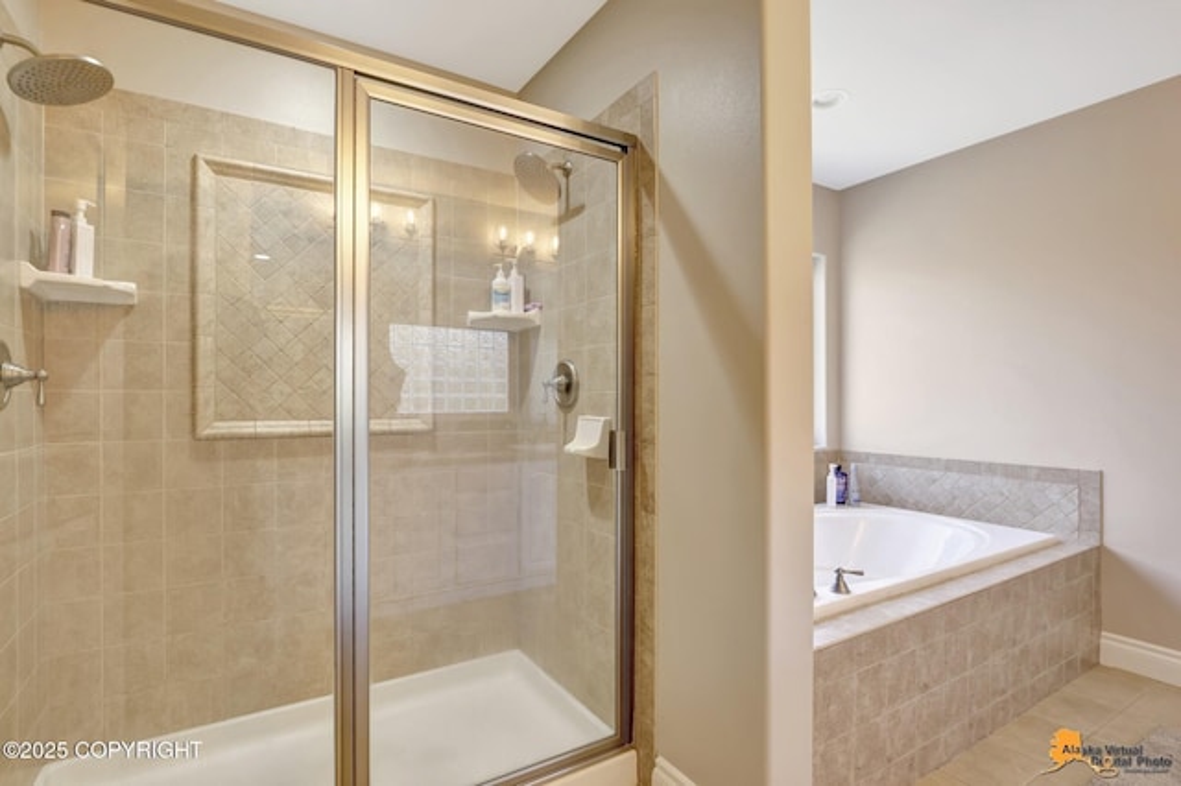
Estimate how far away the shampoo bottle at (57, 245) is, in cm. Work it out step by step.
Opposite edges: (62, 210), (58, 273)
Real size ≈ 17.3 cm
Apparent size = √((62 − 58)² + (273 − 210)²) = 63 px
Focal length ≈ 550 px
Depth = focal length × real size ÷ apparent size = 550 × 17.3 ÷ 63 = 151.0 cm
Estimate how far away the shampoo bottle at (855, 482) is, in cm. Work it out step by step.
Opposite edges: (854, 463), (854, 506)
Real size ≈ 25.6 cm
Apparent size = 506 − 463 = 43 px
Depth = focal length × real size ÷ apparent size = 550 × 25.6 ÷ 43 = 327.4 cm
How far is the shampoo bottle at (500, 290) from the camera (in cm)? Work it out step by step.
Opposite edges: (500, 263), (500, 312)
Real size ≈ 16.9 cm
Apparent size = 312 − 263 = 49 px
Depth = focal length × real size ÷ apparent size = 550 × 16.9 ÷ 49 = 189.7 cm
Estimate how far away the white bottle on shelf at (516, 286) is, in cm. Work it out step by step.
Opposite edges: (514, 260), (517, 313)
Real size ≈ 18.3 cm
Apparent size = √((517 − 514)² + (313 − 260)²) = 53 px
Depth = focal length × real size ÷ apparent size = 550 × 18.3 ÷ 53 = 189.9 cm
